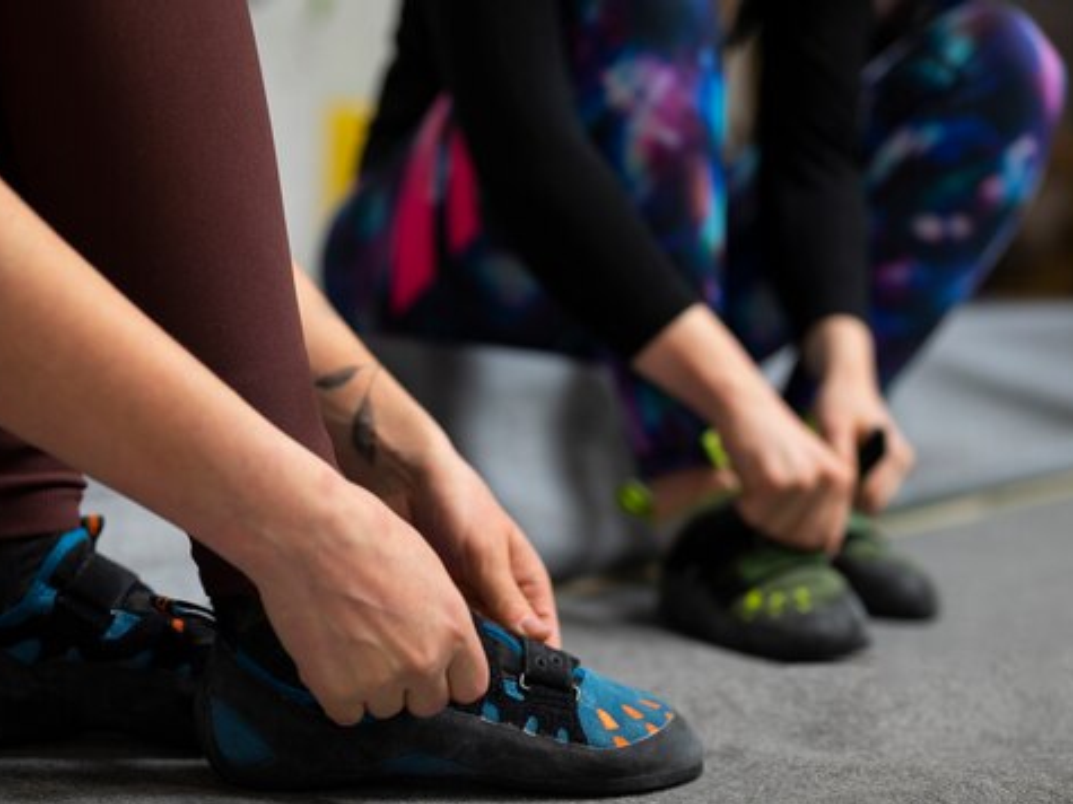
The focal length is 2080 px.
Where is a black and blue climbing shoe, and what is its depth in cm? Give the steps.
Position in the image: (446, 746)
Endpoints: (197, 710), (699, 746)
Span in pixels = √((699 - 197)² + (746 - 710)²) = 503 px
Actual span ≈ 23.9 cm
Distance from the camera = focal length × actual span / span in pixels = 2080 × 23.9 / 503 = 98.8 cm
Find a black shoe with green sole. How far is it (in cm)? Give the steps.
Position in the image: (757, 592)
Endpoints: (665, 558), (868, 638)
Span in pixels = √((868 - 665)² + (638 - 558)²) = 218 px
Actual span ≈ 13.8 cm
Distance from the camera = focal length × actual span / span in pixels = 2080 × 13.8 / 218 = 131.7 cm
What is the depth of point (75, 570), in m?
1.065
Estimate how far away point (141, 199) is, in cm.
91.8
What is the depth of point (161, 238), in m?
0.921
